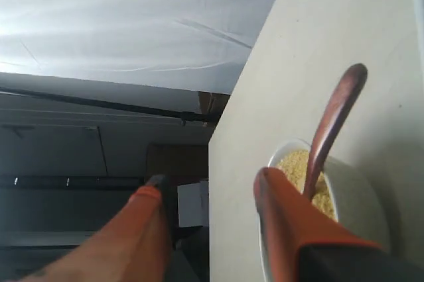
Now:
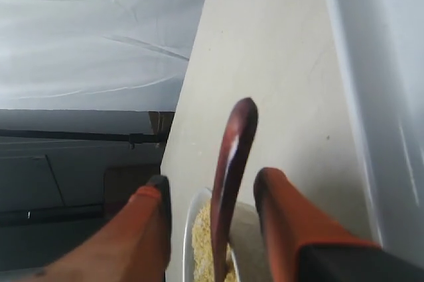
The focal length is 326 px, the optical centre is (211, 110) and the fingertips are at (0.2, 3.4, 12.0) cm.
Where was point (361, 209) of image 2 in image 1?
out of view
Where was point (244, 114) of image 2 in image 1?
[356, 74]
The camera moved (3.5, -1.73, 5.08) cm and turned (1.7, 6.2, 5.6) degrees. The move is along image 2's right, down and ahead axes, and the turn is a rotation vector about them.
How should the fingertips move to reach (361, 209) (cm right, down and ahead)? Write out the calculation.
Same point in image 1: out of view, so can't triangulate
Depth by eye ≈ 13.9 cm
Right of the camera = (x - centre x) × depth / focal length = (361 - 211) × 13.9 / 326 = 6.4 cm
Down from the camera = (y - centre y) × depth / focal length = (209 - 110) × 13.9 / 326 = 4.2 cm
From the fingertips = (right, down, depth) - fingertips = (6.4, 4.2, 13.9) - (0.2, 3.4, 12.0) = (6.2, 0.8, 1.9) cm
Between the fingers? no
